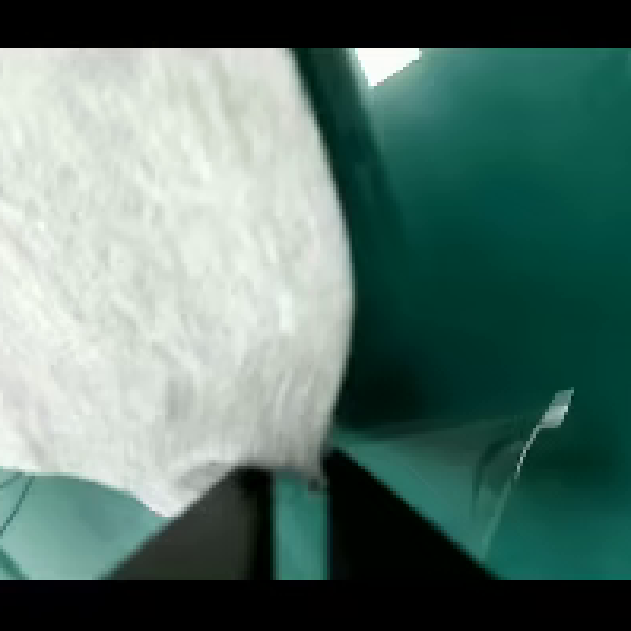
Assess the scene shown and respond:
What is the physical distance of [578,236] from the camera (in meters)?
0.115

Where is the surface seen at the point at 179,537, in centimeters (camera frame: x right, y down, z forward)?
(-2.2, 3.6, 11.4)

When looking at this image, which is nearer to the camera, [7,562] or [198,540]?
[198,540]

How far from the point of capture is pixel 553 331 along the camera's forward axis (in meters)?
0.126

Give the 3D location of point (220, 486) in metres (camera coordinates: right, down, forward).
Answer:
(-0.018, 0.033, 0.139)

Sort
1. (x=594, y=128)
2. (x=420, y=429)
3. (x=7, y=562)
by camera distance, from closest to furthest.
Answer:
1. (x=594, y=128)
2. (x=420, y=429)
3. (x=7, y=562)

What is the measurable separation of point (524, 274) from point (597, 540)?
6.6 cm

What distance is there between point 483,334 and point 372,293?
0.021 m

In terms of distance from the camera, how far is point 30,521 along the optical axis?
0.241 metres

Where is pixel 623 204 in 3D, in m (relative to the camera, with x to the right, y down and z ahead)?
(0.044, -0.016, 0.110)

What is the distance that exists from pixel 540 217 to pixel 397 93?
2.9cm

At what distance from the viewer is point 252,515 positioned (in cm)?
12.7

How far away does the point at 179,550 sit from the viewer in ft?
0.360

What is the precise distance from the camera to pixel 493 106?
107 mm

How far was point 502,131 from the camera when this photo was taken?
10.9 centimetres

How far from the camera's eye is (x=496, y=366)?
13.4 centimetres

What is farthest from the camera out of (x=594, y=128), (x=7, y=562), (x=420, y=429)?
(x=7, y=562)

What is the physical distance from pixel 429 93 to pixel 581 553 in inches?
4.06

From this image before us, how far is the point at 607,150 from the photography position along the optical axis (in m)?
0.106

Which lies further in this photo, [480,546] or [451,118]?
[480,546]

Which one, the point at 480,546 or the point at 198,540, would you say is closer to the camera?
the point at 198,540

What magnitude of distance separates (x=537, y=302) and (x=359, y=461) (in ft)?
0.192

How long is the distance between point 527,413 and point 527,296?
2.7 centimetres
